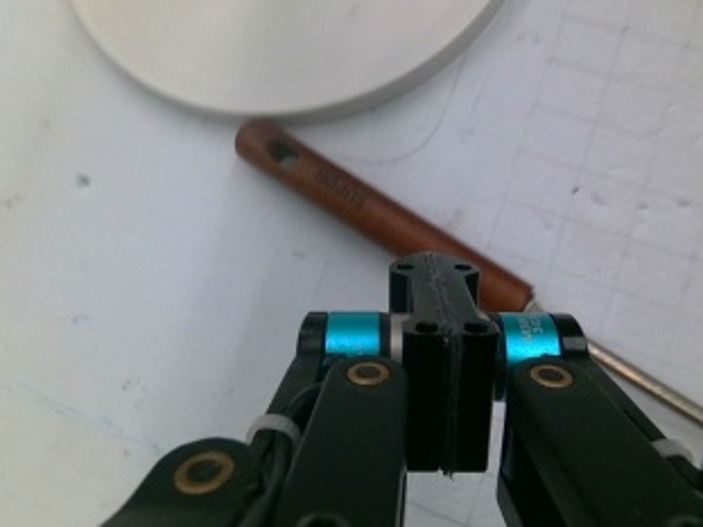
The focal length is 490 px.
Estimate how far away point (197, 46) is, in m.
0.197
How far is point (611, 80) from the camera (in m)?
0.188
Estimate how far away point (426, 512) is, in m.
0.179
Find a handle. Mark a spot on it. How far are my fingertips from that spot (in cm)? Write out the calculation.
Where the fingertips would meet: at (424, 303), depth ≈ 11.4 cm
Handle: at (378, 209), depth ≈ 17.6 cm
Forward = object depth - fingertip depth = 17.6 - 11.4 = 6.2 cm
Right of the fingertips ≈ -1.1 cm
Down from the fingertips ≈ -2.9 cm
Distance = √(forward² + right² + down²) = √(6.2² + (-1.1)² + (-2.9)²) = 6.9 cm
